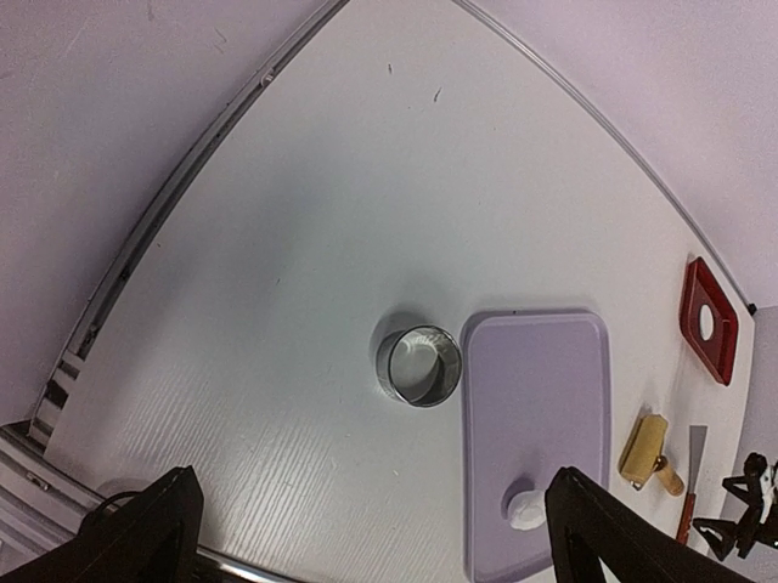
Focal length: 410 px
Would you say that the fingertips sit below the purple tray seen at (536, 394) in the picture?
yes
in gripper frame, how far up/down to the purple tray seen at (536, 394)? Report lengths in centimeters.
down 20.4
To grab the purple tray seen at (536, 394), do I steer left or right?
right
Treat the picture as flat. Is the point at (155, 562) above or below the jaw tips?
below
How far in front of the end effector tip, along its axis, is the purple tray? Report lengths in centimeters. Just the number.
26.9
